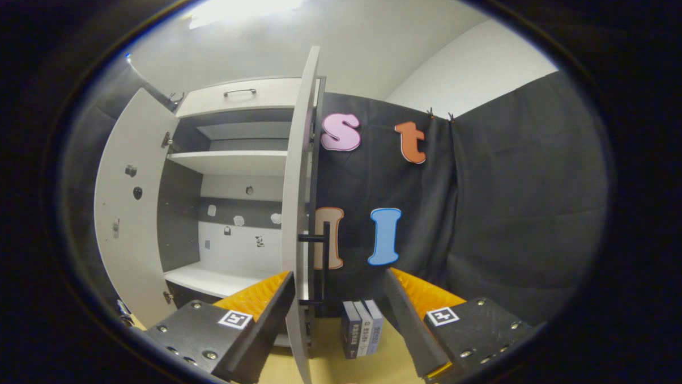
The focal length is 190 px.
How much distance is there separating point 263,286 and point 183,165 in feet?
2.222

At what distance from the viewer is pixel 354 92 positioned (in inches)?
92.61

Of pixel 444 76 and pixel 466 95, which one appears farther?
pixel 444 76

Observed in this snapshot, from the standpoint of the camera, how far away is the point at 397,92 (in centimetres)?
212.5

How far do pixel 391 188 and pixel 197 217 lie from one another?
0.925 metres

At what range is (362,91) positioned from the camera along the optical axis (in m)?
2.316

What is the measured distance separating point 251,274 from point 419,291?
748mm

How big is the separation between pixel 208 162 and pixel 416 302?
2.138 feet

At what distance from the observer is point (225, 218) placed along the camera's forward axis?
0.628 metres

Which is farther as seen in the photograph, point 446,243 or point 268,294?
point 446,243

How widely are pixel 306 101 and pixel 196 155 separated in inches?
17.43

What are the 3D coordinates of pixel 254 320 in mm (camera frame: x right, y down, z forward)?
(-46, 77, 64)

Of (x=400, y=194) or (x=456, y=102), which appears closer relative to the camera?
(x=400, y=194)

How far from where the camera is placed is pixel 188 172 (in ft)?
1.706

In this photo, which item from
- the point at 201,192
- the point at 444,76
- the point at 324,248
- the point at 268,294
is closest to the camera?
the point at 268,294

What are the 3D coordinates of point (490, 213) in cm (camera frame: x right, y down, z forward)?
(74.3, 11.4, 66.5)

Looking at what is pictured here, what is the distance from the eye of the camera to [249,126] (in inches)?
22.80

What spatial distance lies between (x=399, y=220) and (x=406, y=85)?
2.109m

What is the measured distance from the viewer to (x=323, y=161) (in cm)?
82.6

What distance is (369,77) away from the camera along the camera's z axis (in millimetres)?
2014

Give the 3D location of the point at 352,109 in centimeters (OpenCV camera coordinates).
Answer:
(6.8, -52.4, 91.8)

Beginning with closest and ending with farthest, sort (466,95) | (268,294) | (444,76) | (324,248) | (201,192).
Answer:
(268,294) → (324,248) → (201,192) → (466,95) → (444,76)

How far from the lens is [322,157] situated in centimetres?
82.8
